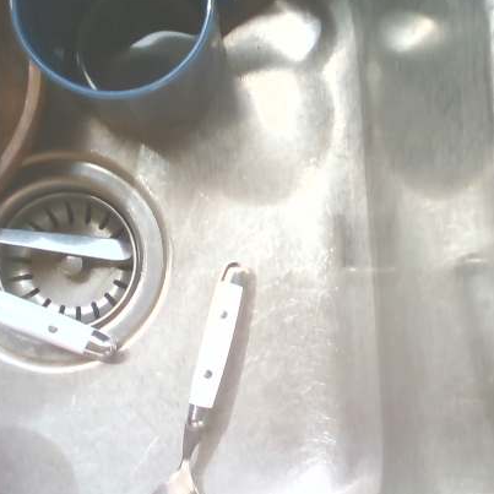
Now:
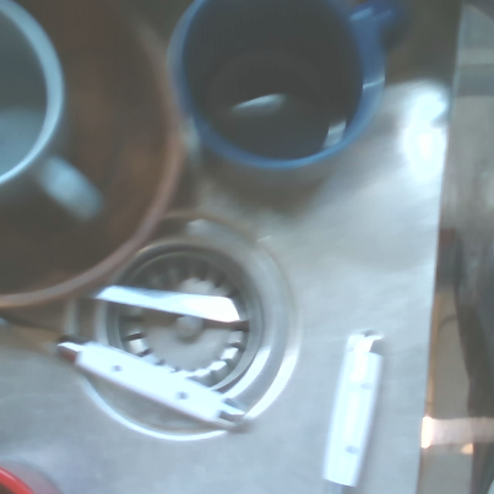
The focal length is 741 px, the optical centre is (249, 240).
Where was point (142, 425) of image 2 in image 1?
[20, 358]
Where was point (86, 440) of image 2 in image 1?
out of view
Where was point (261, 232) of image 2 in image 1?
[138, 170]
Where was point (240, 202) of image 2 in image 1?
[115, 143]
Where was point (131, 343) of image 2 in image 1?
[18, 284]
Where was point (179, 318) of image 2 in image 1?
[64, 257]
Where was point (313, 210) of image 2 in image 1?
[185, 148]
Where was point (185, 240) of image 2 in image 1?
[68, 181]
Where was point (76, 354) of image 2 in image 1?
out of view
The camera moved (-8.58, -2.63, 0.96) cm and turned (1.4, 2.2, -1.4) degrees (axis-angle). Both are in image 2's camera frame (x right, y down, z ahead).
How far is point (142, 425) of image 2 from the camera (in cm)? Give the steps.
In image 1: (20, 358)
Lens distortion: small
Corrected for the turn = (20, 358) rotated by (-1.4, -2.2, 1.4) degrees = (-16, 372)
Shift in x = -16 - 142 = -158 px
Pixels from centre = -16 - 249 = -265 px
Depth = (focal length · move right - pixels from centre · move ahead) / shift = (741 · (-8.58) - (-265) · 0.96) / (-158) = (-6357.78 - (-254.4)) / (-158) = -6103.38 / (-158) = 38.6 cm
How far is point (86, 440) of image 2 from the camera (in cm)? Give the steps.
In image 1: out of view, so can't triangulate
Depth by eye ≈ 38.7 cm
